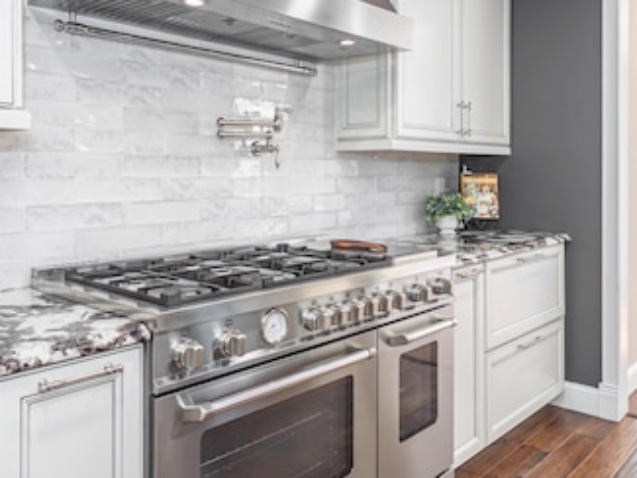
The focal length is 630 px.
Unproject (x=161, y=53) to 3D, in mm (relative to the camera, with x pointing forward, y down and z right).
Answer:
(2211, -662, -558)

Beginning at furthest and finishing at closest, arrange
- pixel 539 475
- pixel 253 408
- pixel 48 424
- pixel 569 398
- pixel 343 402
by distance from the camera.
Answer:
pixel 569 398 → pixel 539 475 → pixel 343 402 → pixel 253 408 → pixel 48 424

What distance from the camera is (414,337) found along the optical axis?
89.4 inches

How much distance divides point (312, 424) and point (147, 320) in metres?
0.70

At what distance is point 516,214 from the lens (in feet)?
12.0

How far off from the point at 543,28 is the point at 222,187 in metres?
2.14

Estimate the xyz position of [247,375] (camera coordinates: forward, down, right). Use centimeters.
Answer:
(172, 35, -19)

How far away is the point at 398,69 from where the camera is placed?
2.74 meters

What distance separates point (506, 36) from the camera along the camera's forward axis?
3512 millimetres

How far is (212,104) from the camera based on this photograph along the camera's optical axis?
239cm

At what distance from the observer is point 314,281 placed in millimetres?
1898

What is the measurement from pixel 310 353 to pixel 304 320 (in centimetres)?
11

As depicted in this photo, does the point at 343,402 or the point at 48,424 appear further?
the point at 343,402

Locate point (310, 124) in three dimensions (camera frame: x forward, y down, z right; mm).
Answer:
(2834, -523, -35)

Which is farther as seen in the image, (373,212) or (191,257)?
(373,212)

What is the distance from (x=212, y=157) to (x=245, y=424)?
3.50 ft

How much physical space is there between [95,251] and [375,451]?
1134 mm

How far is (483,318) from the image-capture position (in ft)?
9.28

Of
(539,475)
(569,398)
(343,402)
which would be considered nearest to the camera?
(343,402)

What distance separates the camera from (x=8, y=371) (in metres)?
1.29

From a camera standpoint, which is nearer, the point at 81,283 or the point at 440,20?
the point at 81,283

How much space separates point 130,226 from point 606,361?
2.59 metres

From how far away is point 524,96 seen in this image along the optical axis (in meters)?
3.56
